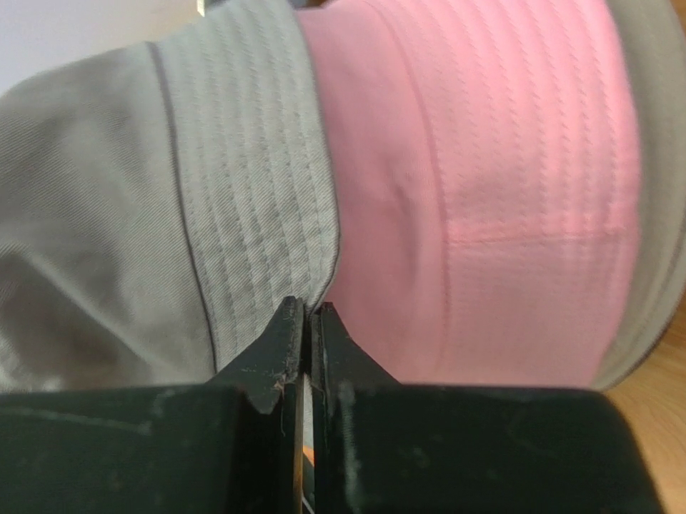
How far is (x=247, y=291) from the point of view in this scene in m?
0.131

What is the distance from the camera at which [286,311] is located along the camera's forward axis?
127mm

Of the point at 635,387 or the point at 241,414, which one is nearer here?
the point at 241,414

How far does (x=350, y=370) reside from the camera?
8.8cm

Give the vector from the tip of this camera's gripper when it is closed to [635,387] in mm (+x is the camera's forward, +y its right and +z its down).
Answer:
(113, 171, 55)

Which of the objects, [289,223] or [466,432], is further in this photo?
[289,223]

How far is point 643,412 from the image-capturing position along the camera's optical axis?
25.6 centimetres

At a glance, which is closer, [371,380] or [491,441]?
[491,441]

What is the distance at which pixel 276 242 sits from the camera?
12.9cm

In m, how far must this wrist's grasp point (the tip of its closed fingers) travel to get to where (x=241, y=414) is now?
0.112

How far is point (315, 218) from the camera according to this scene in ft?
0.418

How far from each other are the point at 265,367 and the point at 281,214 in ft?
0.167

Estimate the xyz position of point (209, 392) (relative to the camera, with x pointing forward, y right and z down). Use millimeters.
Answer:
(34, -10, 10)

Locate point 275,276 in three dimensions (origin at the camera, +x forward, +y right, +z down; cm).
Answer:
(13.1, -2.0, 0.6)

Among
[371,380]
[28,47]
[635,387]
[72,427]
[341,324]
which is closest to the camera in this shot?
[72,427]

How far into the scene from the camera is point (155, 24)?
2.357ft

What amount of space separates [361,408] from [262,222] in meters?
0.098

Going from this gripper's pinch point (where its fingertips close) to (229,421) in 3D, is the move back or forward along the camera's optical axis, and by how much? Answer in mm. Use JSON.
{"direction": "back", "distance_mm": 115}

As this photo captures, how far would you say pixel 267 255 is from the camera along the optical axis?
0.424 ft

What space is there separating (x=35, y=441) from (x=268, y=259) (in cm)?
10.0

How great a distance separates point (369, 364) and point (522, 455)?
0.061 m

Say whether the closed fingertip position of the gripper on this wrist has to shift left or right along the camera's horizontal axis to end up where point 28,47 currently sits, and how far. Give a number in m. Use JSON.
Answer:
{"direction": "left", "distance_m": 0.447}

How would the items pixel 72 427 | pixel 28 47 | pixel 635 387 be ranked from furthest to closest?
pixel 28 47 → pixel 635 387 → pixel 72 427

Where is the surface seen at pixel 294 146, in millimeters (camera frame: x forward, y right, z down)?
(126, -13, -30)

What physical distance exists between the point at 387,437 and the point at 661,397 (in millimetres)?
282

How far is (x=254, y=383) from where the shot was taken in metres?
0.081
